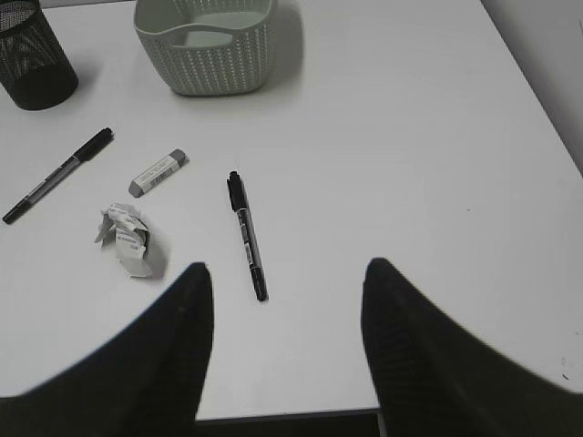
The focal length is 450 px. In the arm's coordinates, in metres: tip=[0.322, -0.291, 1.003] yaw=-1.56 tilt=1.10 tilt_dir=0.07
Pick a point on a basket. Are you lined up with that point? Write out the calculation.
Basket: at (209, 47)
Where the gripper would land if lowered vertically: below the image
Gap right in the image ≈ -0.090 m
Gap up in the image ≈ 0.355 m
Image right, in the arm's axes = (cos(yaw), sin(yaw)) = (cos(-1.56), sin(-1.56)) = (0.011, -1.000)
Image up, in the arm's axes = (-sin(yaw), cos(yaw)) = (1.000, 0.011)
Move = gap right × image right + gap up × image up = -0.090 × (0.011, -1.000) + 0.355 × (1.000, 0.011) = (0.354, 0.094) m
Goal = tip + move = (0.322, -0.291) + (0.354, 0.094) = (0.676, -0.197) m
Distance to move = √(0.354² + 0.094²) = 0.366 m
Lined up (within 0.02 m)? 0.366 ≥ 0.02, so no
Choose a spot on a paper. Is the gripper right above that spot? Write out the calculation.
Paper: at (122, 216)
Where the gripper would land if lowered vertically: below the image
Gap right in the image ≈ -0.155 m
Gap up in the image ≈ 0.171 m
Image right, in the arm's axes = (cos(yaw), sin(yaw)) = (cos(-1.56), sin(-1.56)) = (0.011, -1.000)
Image up, in the arm's axes = (-sin(yaw), cos(yaw)) = (1.000, 0.011)
Move = gap right × image right + gap up × image up = -0.155 × (0.011, -1.000) + 0.171 × (1.000, 0.011) = (0.169, 0.157) m
Goal = tip + move = (0.322, -0.291) + (0.169, 0.157) = (0.491, -0.134) m
Distance to move = √(0.169² + 0.157²) = 0.231 m
Lined up (within 0.02 m)? 0.231 ≥ 0.02, so no
